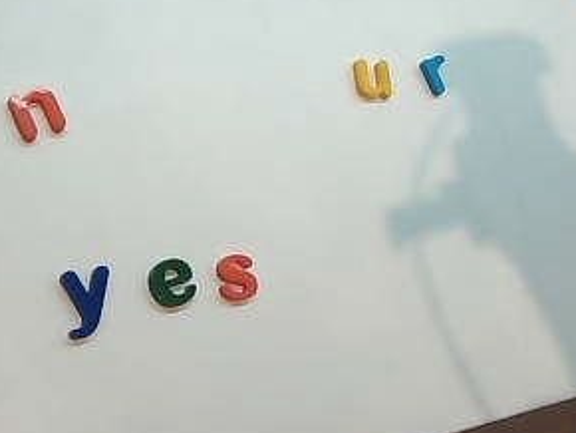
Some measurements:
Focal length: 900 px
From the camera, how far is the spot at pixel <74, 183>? about 44.5cm
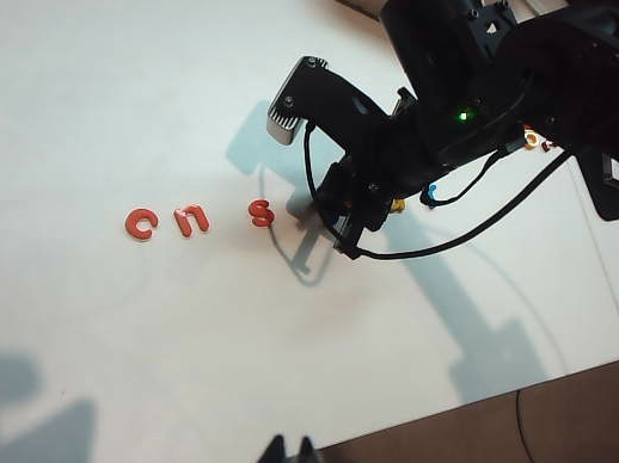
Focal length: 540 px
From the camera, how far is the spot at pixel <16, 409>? about 36.9cm
